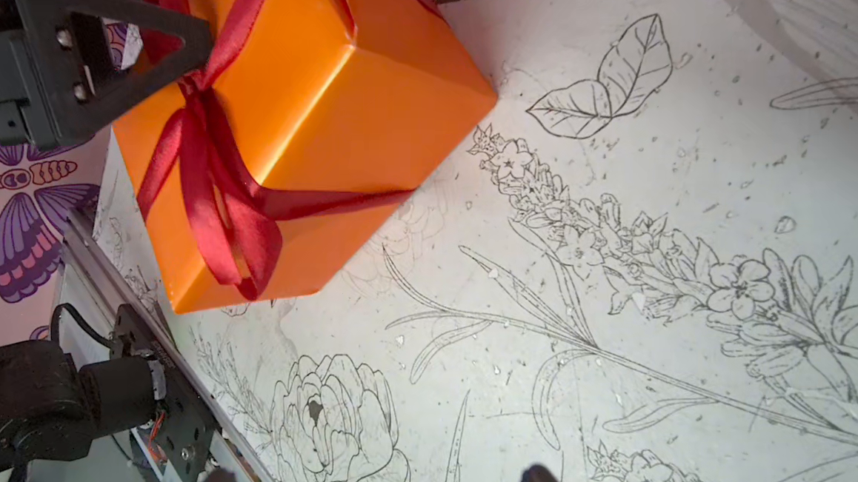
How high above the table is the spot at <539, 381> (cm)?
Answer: 0.0 cm.
